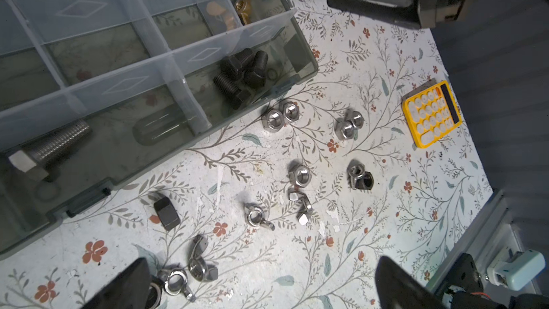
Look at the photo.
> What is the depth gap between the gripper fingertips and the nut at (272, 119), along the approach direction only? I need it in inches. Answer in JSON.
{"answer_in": 7.7}
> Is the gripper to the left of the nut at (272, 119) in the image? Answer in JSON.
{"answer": true}
